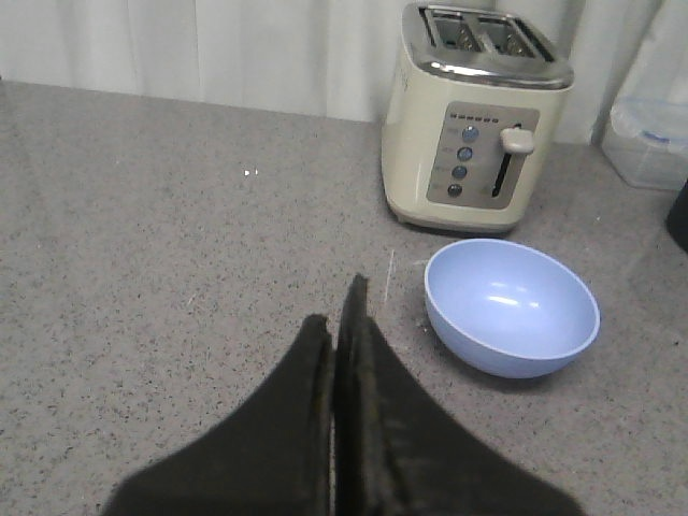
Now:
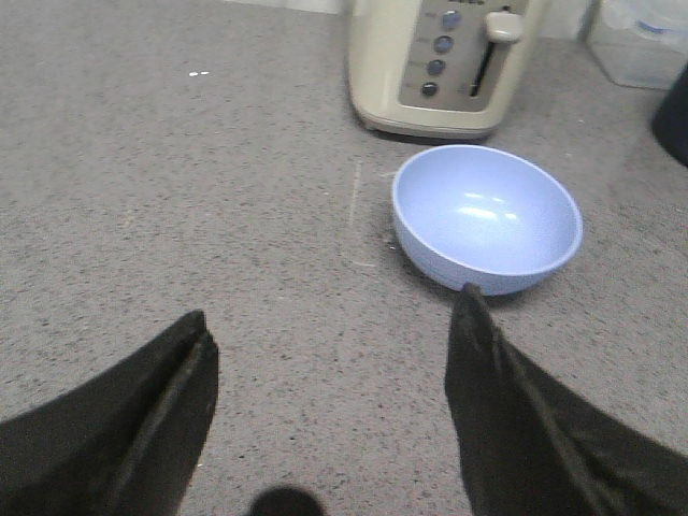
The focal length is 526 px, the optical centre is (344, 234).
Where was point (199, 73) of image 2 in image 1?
[251, 172]
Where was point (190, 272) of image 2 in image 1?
[244, 345]
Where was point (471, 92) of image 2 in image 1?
[492, 193]
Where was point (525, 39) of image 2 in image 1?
[537, 151]
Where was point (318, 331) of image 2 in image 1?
hidden
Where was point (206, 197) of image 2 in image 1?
[258, 279]
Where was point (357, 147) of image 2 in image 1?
[391, 238]
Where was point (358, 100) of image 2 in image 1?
[391, 197]
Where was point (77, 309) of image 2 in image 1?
[147, 373]
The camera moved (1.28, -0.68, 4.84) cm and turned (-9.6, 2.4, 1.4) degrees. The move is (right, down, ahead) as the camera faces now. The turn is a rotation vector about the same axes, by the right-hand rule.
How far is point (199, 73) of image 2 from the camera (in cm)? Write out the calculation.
Match in image 1: (251, 172)
Lens distortion: small
Without the rotation = (251, 172) rotated by (9.6, -2.4, -1.4) degrees = (222, 82)
Shift in x = 222 - 199 = 23 px
Pixels from centre = 222 - 344 = -122 px
Depth = (focal length × move right - pixels from centre × move ahead) / shift = (526 × 1.28 - (-122) × 4.84) / 23 = (673.28 - (-590.48)) / 23 = 1263.76 / 23 = 54.9 cm
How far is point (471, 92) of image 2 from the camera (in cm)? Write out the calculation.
Match in image 1: (492, 193)
Lens distortion: small
Without the rotation = (492, 193) rotated by (9.6, -2.4, -1.4) degrees = (470, 100)
Shift in y = 100 - 92 = 8 px, too small to triangulate
Depth ≈ 46.3 cm
